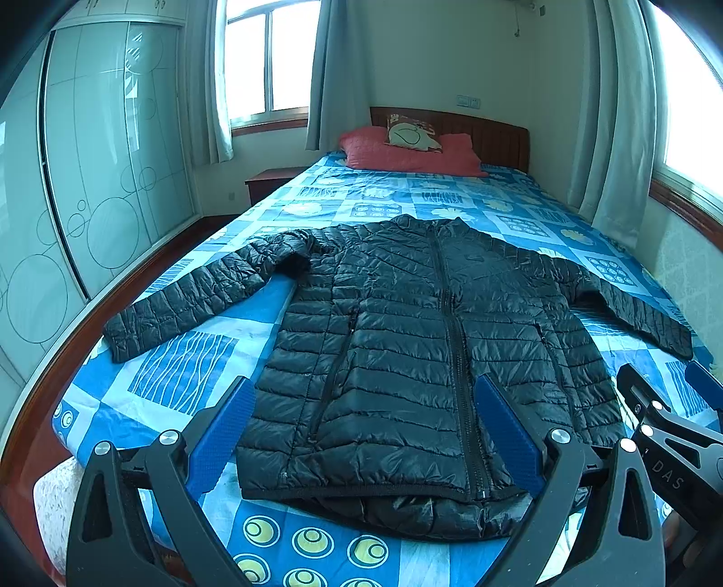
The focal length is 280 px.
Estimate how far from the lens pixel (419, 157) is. 139.7cm.
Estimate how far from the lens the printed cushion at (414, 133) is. 139.7cm.
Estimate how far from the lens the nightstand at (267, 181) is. 167.0cm.
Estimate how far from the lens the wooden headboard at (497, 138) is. 154.2cm.
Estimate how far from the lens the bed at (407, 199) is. 94.9cm.
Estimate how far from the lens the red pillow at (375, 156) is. 141.4cm.
